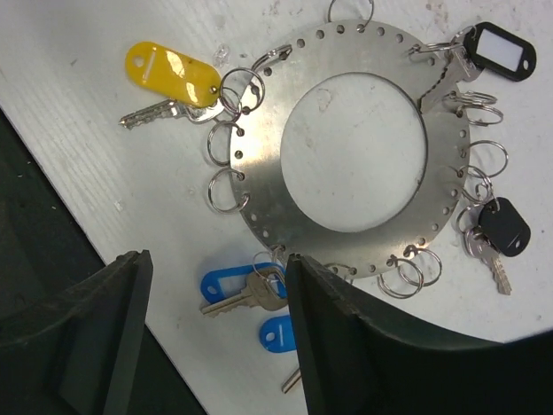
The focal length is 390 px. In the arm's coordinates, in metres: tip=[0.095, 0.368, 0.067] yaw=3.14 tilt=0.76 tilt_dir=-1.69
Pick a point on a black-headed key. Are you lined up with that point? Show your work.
Black-headed key: pixel (505, 228)
Going straight down, the gripper lands at: (206, 232)
Gap right in the picture ≈ 0.176 m
Gap up in the picture ≈ 0.000 m
Picture right, in the arm's axes = (cos(yaw), sin(yaw)) = (cos(3.14), sin(3.14)) = (-1.000, 0.002)
Picture up, in the arm's axes = (-sin(yaw), cos(yaw)) = (-0.002, -1.000)
Move = gap right × picture right + gap up × picture up = 0.176 × (-1.000, 0.002) + 0.000 × (-0.002, -1.000) = (-0.176, 0.000) m
Target = tip + move = (0.095, 0.368) + (-0.176, 0.000) = (-0.081, 0.368) m
Distance to move = √((-0.176)² + 0.000²) = 0.176 m
Lined up (within 0.02 m)? 0.176 ≥ 0.02, so no
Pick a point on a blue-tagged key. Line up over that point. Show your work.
Blue-tagged key: pixel (276, 332)
Going straight down, the gripper lands at: (206, 232)
Gap right in the picture ≈ 0.039 m
Gap up in the picture ≈ -0.058 m
Picture right, in the arm's axes = (cos(yaw), sin(yaw)) = (cos(3.14), sin(3.14)) = (-1.000, 0.002)
Picture up, in the arm's axes = (-sin(yaw), cos(yaw)) = (-0.002, -1.000)
Move = gap right × picture right + gap up × picture up = 0.039 × (-1.000, 0.002) + (-0.058) × (-0.002, -1.000) = (-0.039, 0.058) m
Target = tip + move = (0.095, 0.368) + (-0.039, 0.058) = (0.056, 0.426) m
Distance to move = √((-0.039)² + 0.058²) = 0.070 m
Lined up before moving (within 0.02 m)? 0.070 ≥ 0.02, so no
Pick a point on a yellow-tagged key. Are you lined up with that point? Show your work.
Yellow-tagged key: pixel (168, 73)
Going straight down, the gripper lands at: (206, 232)
Gap right in the picture ≈ -0.019 m
Gap up in the picture ≈ 0.082 m
Picture right, in the arm's axes = (cos(yaw), sin(yaw)) = (cos(3.14), sin(3.14)) = (-1.000, 0.002)
Picture up, in the arm's axes = (-sin(yaw), cos(yaw)) = (-0.002, -1.000)
Move = gap right × picture right + gap up × picture up = -0.019 × (-1.000, 0.002) + 0.082 × (-0.002, -1.000) = (0.019, -0.082) m
Target = tip + move = (0.095, 0.368) + (0.019, -0.082) = (0.114, 0.286) m
Distance to move = √(0.019² + (-0.082)²) = 0.084 m
Lined up (within 0.02 m)? 0.084 ≥ 0.02, so no
